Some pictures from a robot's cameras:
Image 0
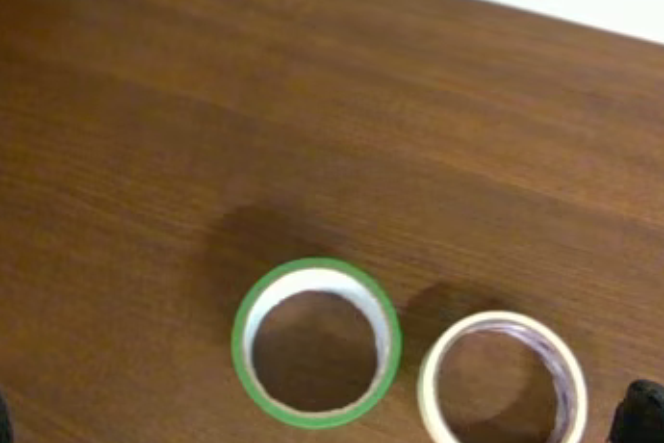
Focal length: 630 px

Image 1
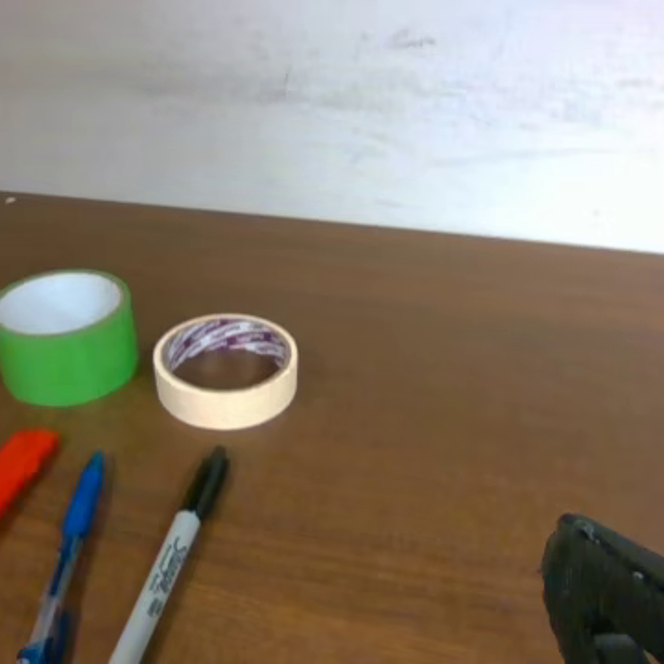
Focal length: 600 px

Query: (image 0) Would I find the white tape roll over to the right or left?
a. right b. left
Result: a.
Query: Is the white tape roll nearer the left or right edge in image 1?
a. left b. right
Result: a.
